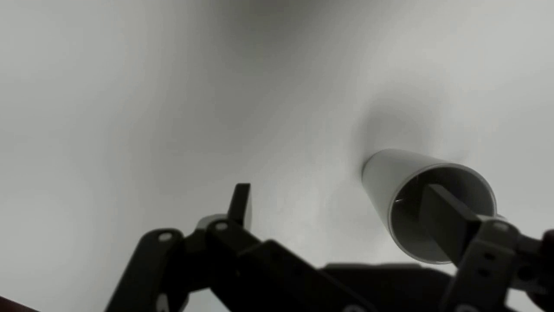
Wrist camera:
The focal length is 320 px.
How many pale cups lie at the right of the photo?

There is one pale cup at the right.

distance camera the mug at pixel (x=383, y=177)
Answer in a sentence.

From where the picture was taken, the mug at pixel (x=383, y=177) is about 0.288 m away.

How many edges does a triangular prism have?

Nine edges

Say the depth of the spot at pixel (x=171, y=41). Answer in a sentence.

As far as I can tell, the spot at pixel (x=171, y=41) is 0.352 m from the camera.

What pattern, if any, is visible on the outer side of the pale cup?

The visible outer side of the cup is plain, with no printed pattern.

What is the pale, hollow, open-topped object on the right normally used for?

Holding drinks

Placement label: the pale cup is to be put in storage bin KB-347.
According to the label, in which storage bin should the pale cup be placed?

Bin KB-347

